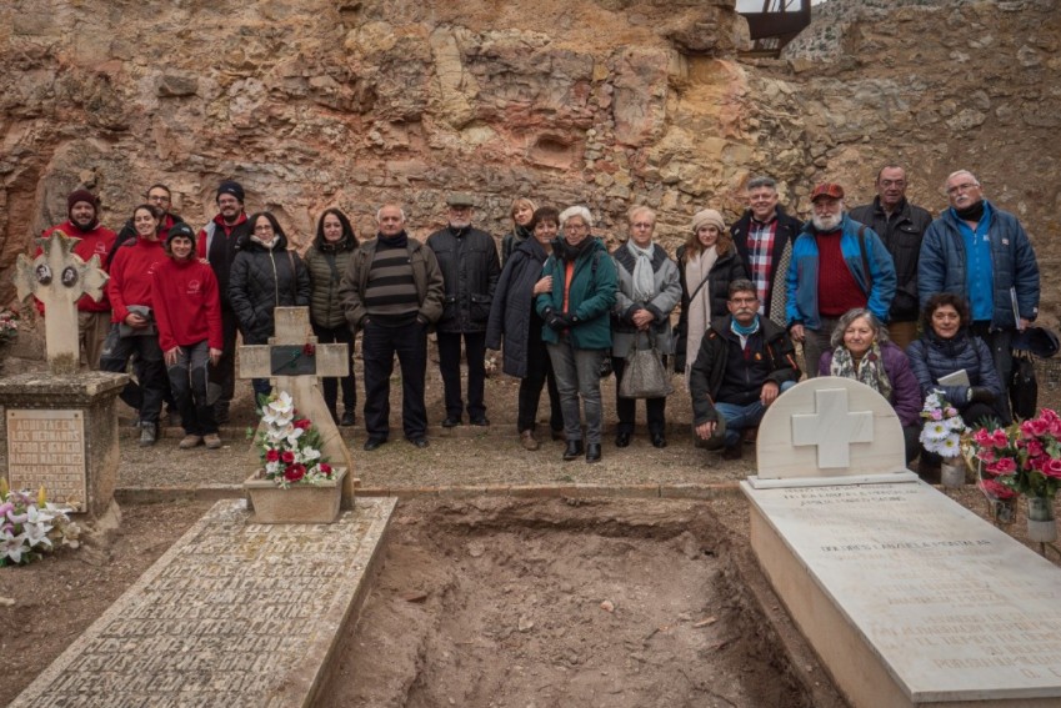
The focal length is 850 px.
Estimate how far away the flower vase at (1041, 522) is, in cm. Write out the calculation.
Edge pixels: (1040, 496), (1042, 543)
True span ≈ 24.6 cm
Span in the image = sqrt((1042 - 1040)^2 + (543 - 496)^2) = 47 px
Distance = focal length * true span / span in the image = 850 * 24.6 / 47 = 444.9 cm
